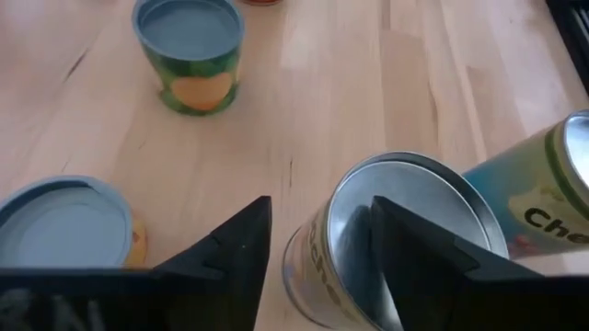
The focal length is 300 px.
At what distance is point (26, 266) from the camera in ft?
0.44

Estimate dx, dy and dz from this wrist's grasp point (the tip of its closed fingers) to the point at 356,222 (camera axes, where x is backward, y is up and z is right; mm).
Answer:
(2, -2, 11)

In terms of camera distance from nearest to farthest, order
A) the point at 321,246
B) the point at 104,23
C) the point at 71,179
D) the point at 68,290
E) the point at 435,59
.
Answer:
the point at 68,290, the point at 321,246, the point at 71,179, the point at 104,23, the point at 435,59

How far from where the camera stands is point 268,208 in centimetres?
9.6

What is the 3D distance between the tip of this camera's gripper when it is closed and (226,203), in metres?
0.10

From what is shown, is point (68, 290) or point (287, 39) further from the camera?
point (287, 39)

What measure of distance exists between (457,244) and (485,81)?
11.41 inches

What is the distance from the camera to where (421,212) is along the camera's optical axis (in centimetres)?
11.5

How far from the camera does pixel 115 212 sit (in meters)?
0.15

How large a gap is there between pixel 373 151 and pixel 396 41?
5.22 inches

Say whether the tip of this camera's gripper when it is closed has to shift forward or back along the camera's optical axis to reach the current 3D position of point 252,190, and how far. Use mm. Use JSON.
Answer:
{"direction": "forward", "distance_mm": 91}

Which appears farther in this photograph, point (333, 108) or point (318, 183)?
point (333, 108)

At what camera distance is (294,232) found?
19.3 cm

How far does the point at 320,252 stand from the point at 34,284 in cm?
8.3

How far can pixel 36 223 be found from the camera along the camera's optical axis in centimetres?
14.1

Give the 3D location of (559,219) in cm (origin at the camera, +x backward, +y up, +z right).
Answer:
(-14.4, -2.6, 12.8)

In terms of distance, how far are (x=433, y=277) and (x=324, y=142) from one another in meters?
0.17

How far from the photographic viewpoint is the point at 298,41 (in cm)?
26.7

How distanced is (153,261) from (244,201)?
0.06 m

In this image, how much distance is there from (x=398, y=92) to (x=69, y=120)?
252 millimetres

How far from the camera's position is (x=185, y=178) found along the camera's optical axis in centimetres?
19.4

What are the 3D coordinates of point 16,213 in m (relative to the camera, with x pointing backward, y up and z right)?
(-0.140, -0.023, -0.132)

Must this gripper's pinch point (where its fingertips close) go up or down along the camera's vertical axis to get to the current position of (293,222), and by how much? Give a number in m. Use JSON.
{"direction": "down", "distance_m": 0.019}

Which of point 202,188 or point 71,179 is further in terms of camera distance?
point 202,188

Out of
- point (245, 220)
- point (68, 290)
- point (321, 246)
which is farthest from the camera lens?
point (321, 246)

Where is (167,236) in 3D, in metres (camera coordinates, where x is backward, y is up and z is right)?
(-0.177, -0.043, -0.076)

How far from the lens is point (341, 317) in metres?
0.11
